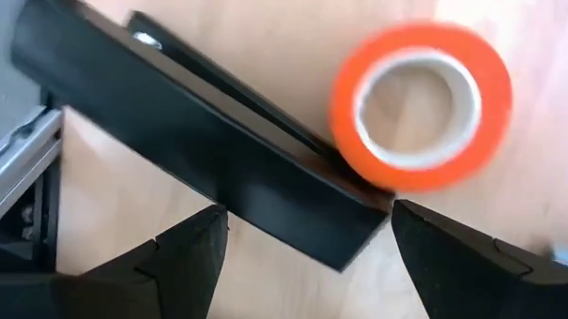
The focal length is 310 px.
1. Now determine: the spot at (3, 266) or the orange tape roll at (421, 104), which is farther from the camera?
the spot at (3, 266)
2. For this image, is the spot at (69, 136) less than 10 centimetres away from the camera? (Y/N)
N
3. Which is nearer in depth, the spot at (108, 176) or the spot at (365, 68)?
the spot at (365, 68)
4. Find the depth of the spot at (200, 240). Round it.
8 centimetres
